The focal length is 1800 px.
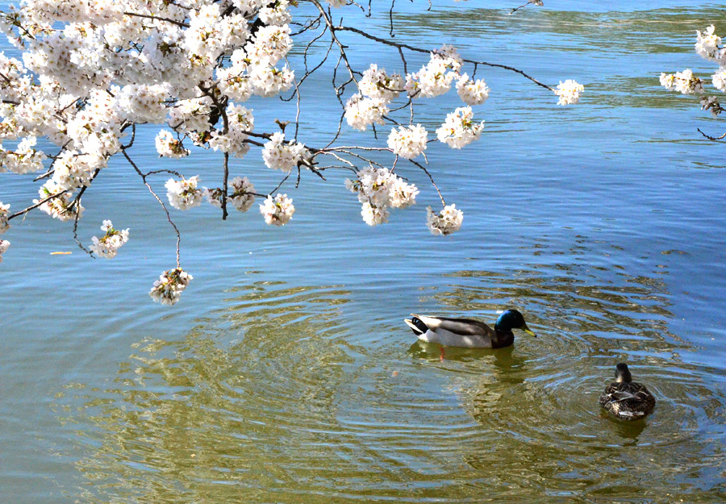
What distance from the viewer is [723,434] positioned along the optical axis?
47.2 ft

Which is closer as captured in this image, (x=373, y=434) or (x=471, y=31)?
(x=373, y=434)

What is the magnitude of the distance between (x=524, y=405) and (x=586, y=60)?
114 feet

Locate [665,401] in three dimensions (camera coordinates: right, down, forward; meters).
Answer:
(2.64, 1.30, 15.68)

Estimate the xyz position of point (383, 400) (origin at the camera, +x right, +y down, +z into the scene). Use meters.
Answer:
(0.18, 1.28, 15.55)

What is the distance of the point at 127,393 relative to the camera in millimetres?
15633

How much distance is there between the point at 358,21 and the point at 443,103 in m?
17.8

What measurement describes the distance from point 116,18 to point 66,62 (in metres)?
0.43

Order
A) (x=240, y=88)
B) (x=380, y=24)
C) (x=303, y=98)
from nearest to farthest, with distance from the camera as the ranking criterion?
1. (x=240, y=88)
2. (x=303, y=98)
3. (x=380, y=24)

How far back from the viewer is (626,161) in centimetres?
3206

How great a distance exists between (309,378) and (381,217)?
4667 millimetres

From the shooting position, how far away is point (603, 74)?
45875 millimetres

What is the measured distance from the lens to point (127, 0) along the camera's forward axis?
1113 cm

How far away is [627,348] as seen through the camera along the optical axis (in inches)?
696

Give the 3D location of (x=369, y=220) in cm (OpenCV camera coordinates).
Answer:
(4, -21, 1179)

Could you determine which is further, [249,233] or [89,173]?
[249,233]

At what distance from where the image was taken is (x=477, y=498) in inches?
502

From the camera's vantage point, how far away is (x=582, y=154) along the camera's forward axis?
32.7m

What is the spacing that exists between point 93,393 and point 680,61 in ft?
117

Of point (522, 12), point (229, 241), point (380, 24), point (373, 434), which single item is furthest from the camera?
point (522, 12)

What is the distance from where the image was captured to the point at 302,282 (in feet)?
67.5

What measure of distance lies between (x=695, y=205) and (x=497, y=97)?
14326 mm
